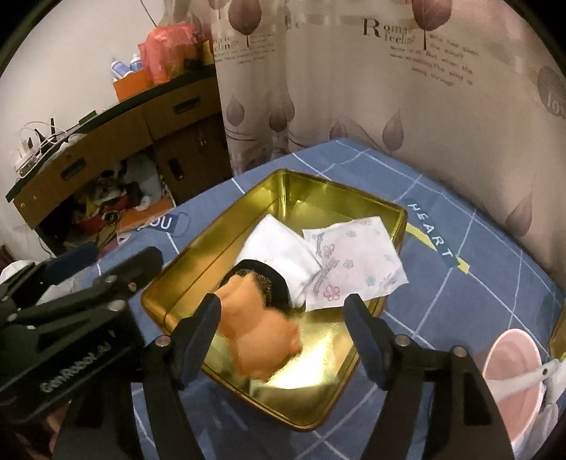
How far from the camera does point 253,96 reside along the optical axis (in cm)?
49.2

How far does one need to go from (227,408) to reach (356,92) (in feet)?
1.74

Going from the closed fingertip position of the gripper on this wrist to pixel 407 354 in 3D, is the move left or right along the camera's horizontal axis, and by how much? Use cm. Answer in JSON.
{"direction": "right", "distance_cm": 4.6}

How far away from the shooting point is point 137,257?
0.10 m

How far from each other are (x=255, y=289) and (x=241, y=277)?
1.8 centimetres

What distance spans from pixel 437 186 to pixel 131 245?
510 millimetres

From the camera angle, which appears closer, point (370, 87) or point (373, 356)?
point (373, 356)

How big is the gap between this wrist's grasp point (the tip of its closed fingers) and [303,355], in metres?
0.08

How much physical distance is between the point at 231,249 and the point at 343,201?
0.484 feet

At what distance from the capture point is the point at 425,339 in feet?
0.53

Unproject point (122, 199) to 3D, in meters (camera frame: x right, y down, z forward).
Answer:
(-0.668, -0.170, 0.722)

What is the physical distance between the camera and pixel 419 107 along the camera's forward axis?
0.27 metres

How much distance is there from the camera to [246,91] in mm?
470

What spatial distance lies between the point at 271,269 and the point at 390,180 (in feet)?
0.92

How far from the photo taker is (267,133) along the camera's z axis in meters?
0.62

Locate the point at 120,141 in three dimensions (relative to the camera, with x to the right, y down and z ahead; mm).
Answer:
(-482, -296, 468)

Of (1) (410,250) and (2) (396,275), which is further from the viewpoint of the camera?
(1) (410,250)

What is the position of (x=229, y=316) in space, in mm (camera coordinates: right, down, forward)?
(-33, 48, 130)

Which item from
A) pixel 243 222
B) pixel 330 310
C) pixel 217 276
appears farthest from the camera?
pixel 243 222

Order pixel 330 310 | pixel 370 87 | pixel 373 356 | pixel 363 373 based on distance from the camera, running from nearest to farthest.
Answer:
1. pixel 373 356
2. pixel 363 373
3. pixel 330 310
4. pixel 370 87

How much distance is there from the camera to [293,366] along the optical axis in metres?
0.16

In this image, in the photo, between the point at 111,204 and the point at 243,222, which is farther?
the point at 111,204

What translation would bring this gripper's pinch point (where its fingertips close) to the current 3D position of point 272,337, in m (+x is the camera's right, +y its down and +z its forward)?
(-0.007, 0.029, 0.007)

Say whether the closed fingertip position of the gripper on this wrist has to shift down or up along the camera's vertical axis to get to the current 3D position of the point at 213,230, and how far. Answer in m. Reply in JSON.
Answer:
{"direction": "up", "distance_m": 0.047}

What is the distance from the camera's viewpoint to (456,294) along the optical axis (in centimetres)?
18.6

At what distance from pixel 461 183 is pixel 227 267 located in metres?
0.40

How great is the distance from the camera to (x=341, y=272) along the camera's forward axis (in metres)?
0.17
